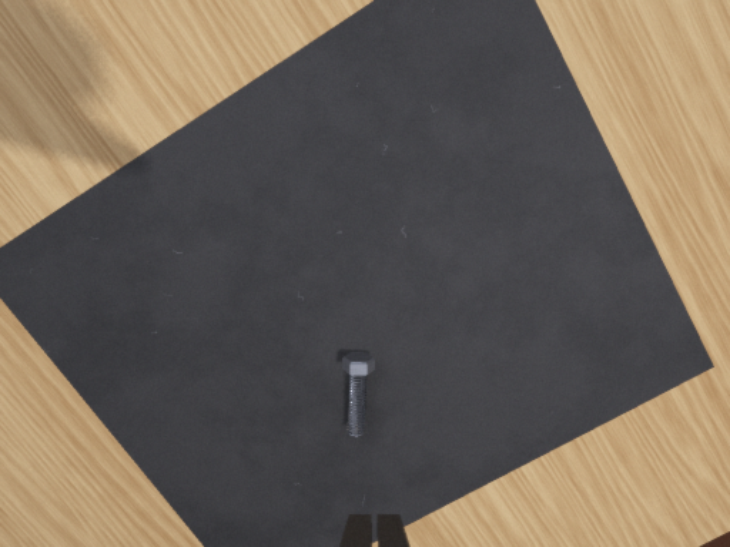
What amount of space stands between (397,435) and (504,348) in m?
0.080

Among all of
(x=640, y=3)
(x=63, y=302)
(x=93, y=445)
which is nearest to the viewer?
(x=640, y=3)

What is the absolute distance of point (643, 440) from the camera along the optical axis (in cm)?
34.0

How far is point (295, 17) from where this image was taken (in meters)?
0.278

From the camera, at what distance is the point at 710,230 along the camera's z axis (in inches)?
12.08

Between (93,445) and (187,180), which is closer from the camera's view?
(187,180)

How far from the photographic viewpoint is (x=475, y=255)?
1.015 ft

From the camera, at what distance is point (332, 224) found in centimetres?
30.5

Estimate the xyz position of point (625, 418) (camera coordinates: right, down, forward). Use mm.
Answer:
(151, 84, 336)

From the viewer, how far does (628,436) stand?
33.9cm

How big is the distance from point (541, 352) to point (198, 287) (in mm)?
192

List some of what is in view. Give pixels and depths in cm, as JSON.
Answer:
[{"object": "bolt", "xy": [357, 389], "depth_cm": 31.7}]

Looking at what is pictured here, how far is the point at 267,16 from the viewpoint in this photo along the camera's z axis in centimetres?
27.8

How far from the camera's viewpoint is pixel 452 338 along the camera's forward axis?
322mm

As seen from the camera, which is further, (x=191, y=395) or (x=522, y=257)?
(x=191, y=395)

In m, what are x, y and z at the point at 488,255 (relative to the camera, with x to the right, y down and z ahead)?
(0.066, -0.010, 0.310)

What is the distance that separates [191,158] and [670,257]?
25.7cm

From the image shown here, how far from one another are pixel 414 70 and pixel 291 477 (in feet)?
0.785
